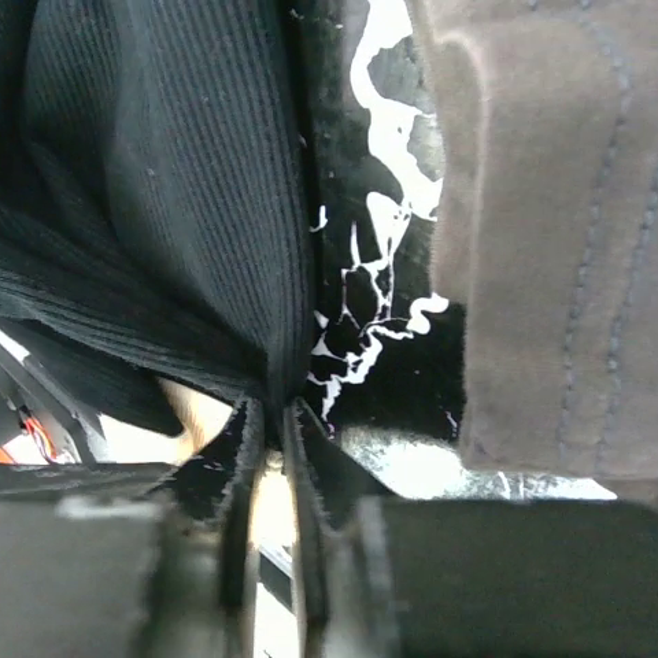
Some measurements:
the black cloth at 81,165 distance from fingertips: 8.5 cm
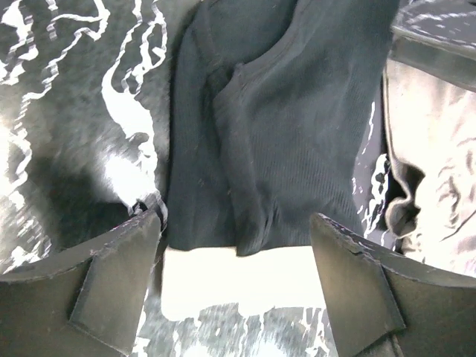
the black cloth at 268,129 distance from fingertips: 6.3 cm
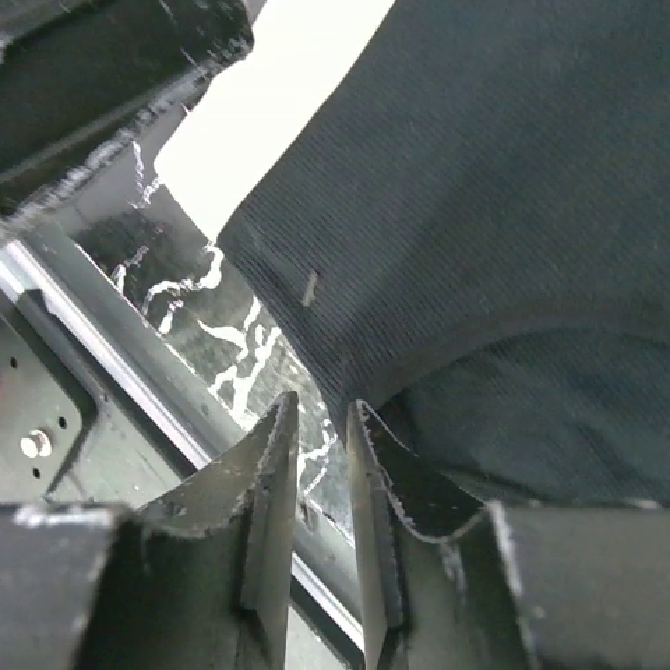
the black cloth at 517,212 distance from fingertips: 8.0 cm
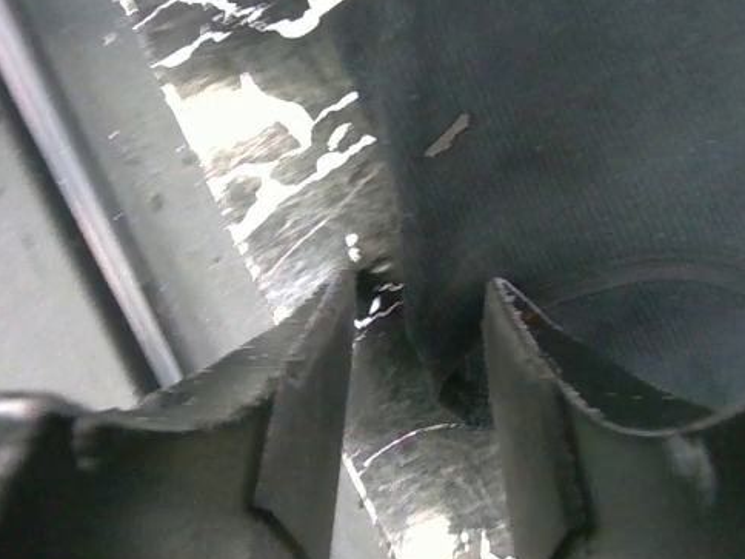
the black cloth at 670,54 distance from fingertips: 8.6 cm
